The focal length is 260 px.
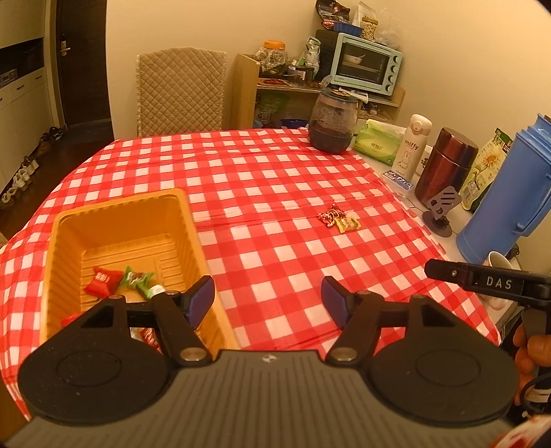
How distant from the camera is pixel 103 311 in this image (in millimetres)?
77

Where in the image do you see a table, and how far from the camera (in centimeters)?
[262, 172], 56.6 centimeters

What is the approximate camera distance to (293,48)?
1.275m

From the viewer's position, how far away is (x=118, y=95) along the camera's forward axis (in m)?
1.155

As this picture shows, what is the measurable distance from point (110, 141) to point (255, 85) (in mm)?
1914

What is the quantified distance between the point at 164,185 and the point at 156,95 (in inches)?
32.24

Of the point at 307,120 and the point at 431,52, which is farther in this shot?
the point at 307,120

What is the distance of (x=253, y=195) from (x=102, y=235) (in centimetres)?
28.7

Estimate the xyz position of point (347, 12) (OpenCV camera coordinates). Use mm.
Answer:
(491, -1267, 1156)

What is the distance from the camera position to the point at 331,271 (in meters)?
0.382

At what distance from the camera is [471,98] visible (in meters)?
0.812

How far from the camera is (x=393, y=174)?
0.598 metres

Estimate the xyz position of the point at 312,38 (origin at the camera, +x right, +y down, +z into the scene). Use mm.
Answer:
(251, -997, 1167)

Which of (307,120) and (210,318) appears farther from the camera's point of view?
(307,120)

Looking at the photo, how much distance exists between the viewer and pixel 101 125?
2.416 meters

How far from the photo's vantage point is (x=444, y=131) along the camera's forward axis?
48.1 cm

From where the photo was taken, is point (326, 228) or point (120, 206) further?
point (326, 228)

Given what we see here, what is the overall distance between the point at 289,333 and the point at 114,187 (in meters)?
0.434
